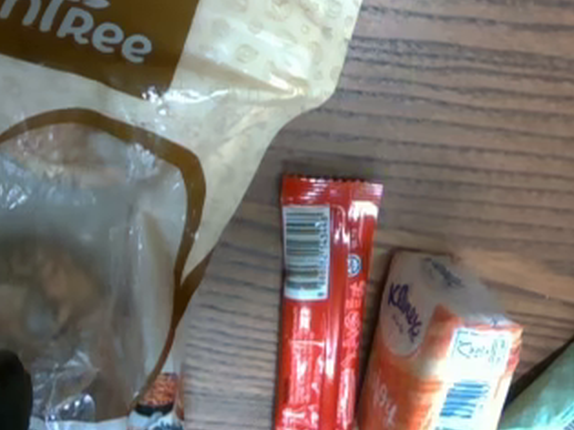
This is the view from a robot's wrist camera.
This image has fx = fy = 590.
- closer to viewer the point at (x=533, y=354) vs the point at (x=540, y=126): The point at (x=540, y=126)
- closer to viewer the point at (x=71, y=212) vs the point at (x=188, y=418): The point at (x=71, y=212)
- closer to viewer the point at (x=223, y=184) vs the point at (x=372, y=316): The point at (x=223, y=184)
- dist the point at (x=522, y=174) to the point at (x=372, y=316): 7.6 centimeters
